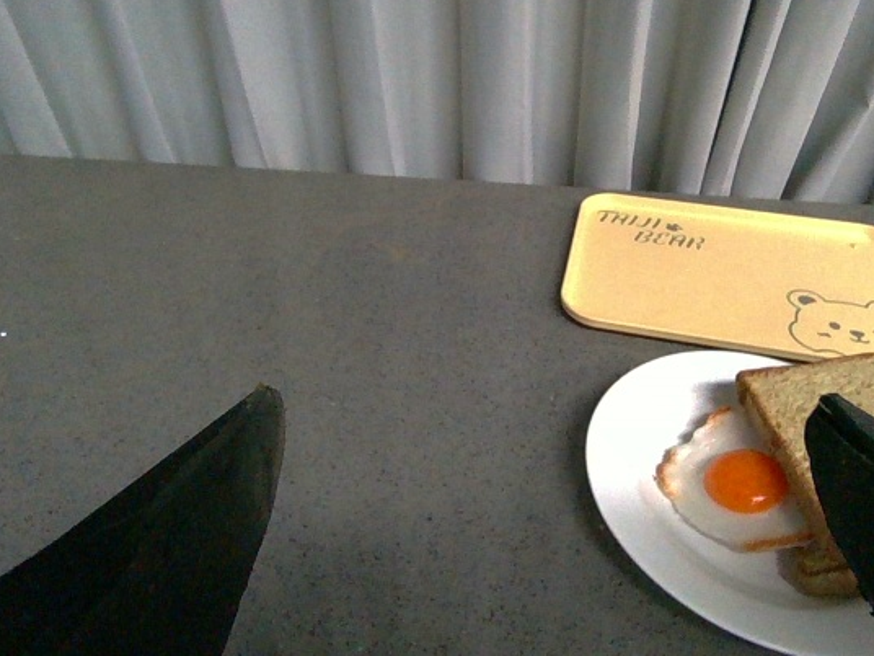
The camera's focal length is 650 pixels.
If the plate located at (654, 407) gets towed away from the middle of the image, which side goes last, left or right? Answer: Left
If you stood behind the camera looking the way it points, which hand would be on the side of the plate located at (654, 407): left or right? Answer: Right
